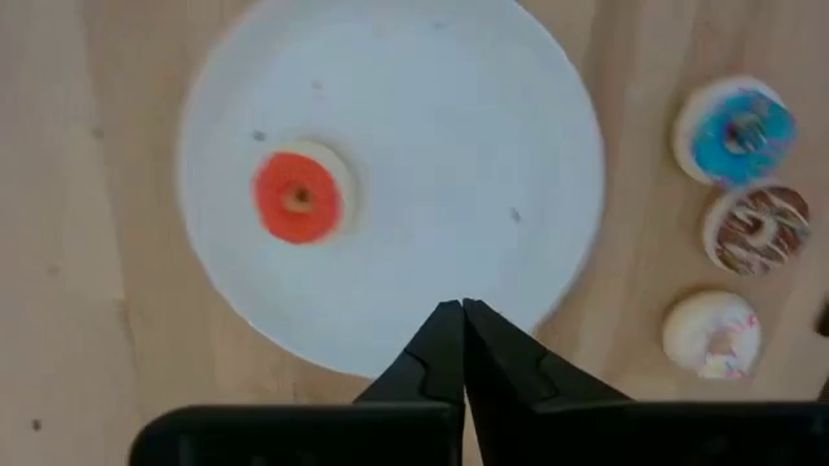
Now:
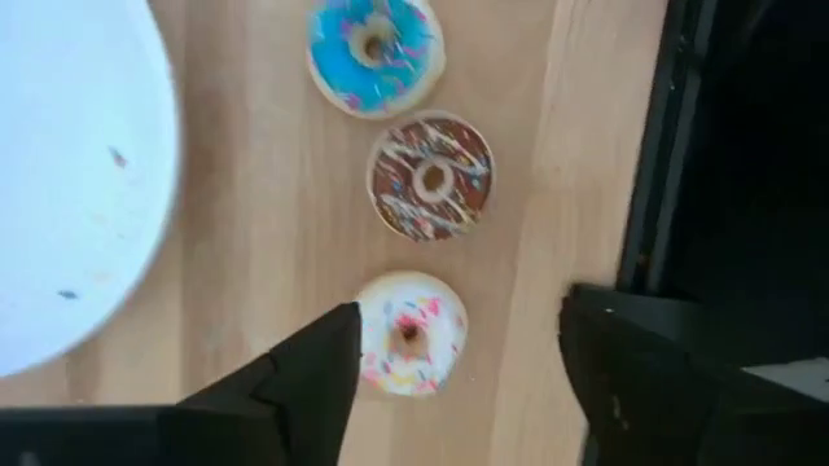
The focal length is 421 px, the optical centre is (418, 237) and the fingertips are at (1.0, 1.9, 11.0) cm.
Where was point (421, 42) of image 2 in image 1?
[786, 135]
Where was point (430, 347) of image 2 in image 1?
[736, 346]
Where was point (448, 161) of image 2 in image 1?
[780, 219]
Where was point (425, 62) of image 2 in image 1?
[783, 150]
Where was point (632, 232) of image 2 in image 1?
out of view
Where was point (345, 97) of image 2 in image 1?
[716, 177]
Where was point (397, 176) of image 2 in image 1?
[742, 231]
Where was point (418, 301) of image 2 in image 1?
[741, 317]
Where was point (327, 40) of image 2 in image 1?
[714, 138]
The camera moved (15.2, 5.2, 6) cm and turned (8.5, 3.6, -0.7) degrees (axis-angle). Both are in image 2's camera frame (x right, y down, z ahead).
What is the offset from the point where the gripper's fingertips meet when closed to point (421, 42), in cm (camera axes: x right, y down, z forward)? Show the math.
Same point in image 1: (786, 135)
Lens distortion: small
With the camera's turn undone = (786, 135) rotated by (-8.5, -3.6, 0.7) degrees = (735, 207)
Shift in x = 735 - 421 = 314 px
Pixels from centre = 735 - 418 = 317 px
Depth = (focal length * move right - pixels from centre * move ahead) / shift = (421 * 15.2 - 317 * 6) / 314 = (6399.2 - 1902) / 314 = 4497.2 / 314 = 14.3 cm
Right of the camera = (x - centre x) * depth / focal length = (421 - 418) * 14.3 / 421 = 0.1 cm
Down from the camera = (y - centre y) * depth / focal length = (42 - 237) * 14.3 / 421 = -6.6 cm
Offset = (right, down, depth) - fingertips = (0.1, -6.6, 14.3) - (1.0, 1.9, 11.0) = (-0.9, -8.5, 3.3) cm
Between the fingers? no
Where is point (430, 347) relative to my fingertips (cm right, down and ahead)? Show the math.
Same point in image 1: (736, 346)
Lens distortion: small
With the camera's turn undone = (736, 346) rotated by (-8.5, -3.6, 0.7) degrees = (709, 413)
Shift in x = 709 - 430 = 279 px
Pixels from centre = 709 - 418 = 291 px
Depth = (focal length * move right - pixels from centre * move ahead) / shift = (421 * 15.2 - 291 * 6) / 279 = (6399.2 - 1746) / 279 = 4653.2 / 279 = 16.7 cm
Right of the camera = (x - centre x) * depth / focal length = (430 - 418) * 16.7 / 421 = 0.5 cm
Down from the camera = (y - centre y) * depth / focal length = (347 - 237) * 16.7 / 421 = 4.4 cm
Offset = (right, down, depth) - fingertips = (0.5, 4.4, 16.7) - (1.0, 1.9, 11.0) = (-0.5, 2.5, 5.7) cm
Between the fingers? no
